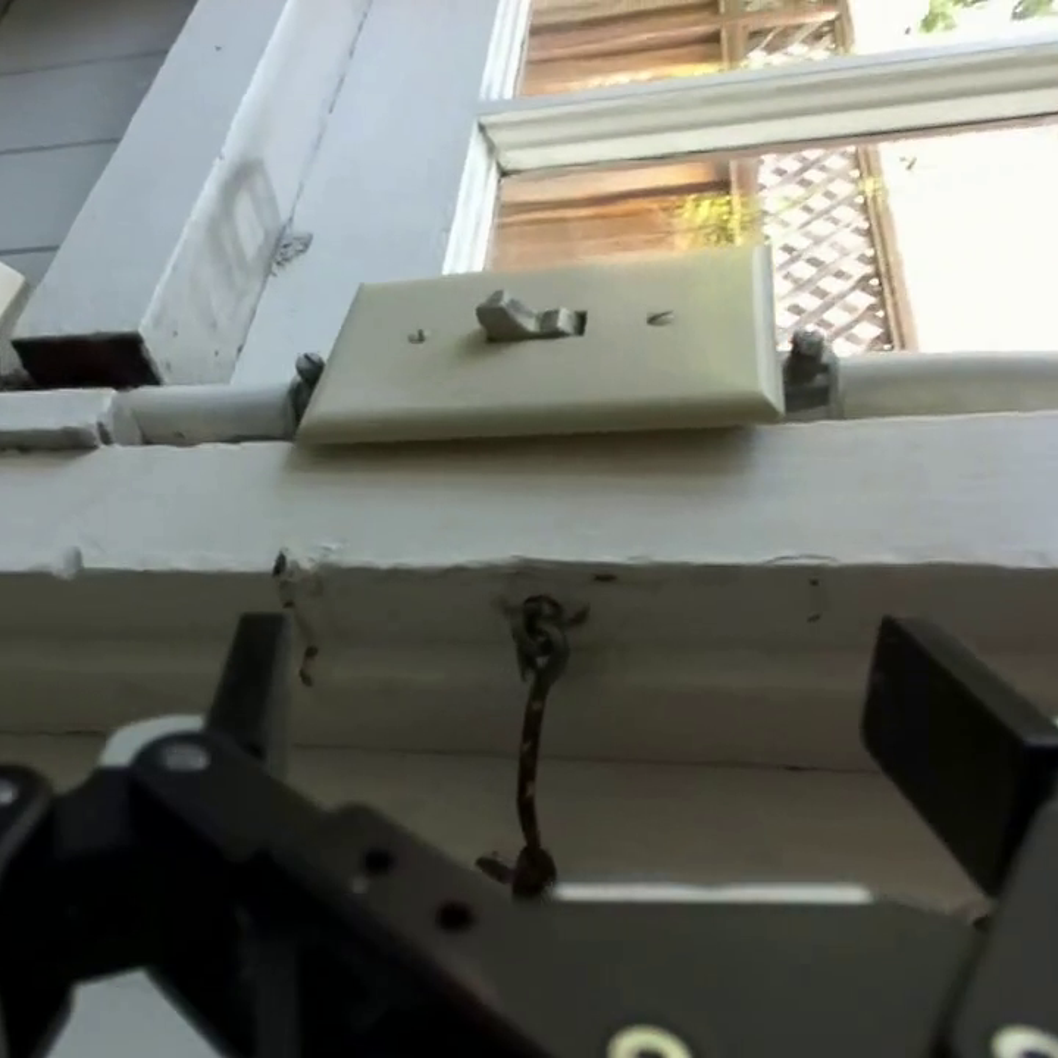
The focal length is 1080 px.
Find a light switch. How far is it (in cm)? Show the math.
Pixel: (541, 344)
Opposite edges: (326, 368), (773, 334)
Apparent size = √((773 − 326)² + (368 − 334)²) = 448 px
Real size ≈ 10.7 cm
Depth = focal length × real size / apparent size = 1080 × 10.7 / 448 = 25.8 cm
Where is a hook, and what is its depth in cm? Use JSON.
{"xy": [529, 748], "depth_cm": 23.6}
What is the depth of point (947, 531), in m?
0.214
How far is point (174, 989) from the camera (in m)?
0.112
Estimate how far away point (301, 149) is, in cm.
42.7
